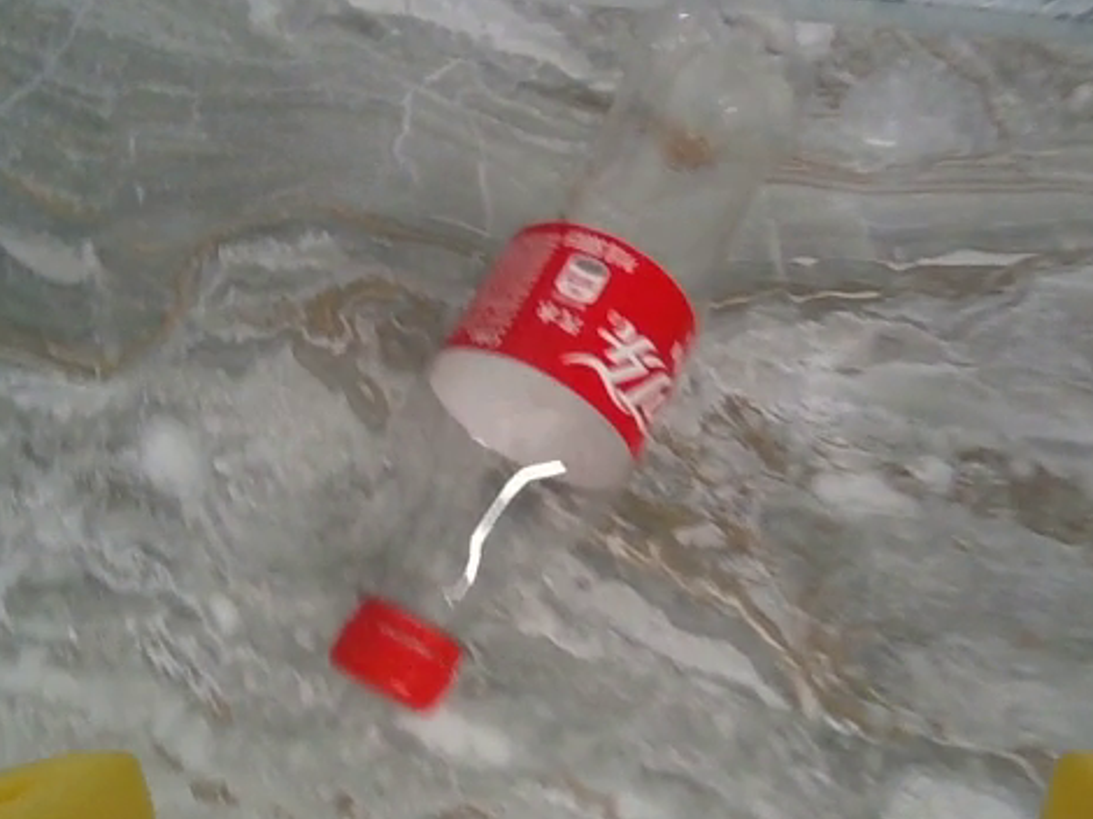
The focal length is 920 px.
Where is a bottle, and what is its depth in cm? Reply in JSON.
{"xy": [526, 424], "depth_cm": 22.9}
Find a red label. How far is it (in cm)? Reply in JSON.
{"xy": [573, 303], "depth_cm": 23.1}
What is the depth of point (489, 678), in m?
0.259
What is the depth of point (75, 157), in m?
0.270
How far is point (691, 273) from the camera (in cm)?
31.8
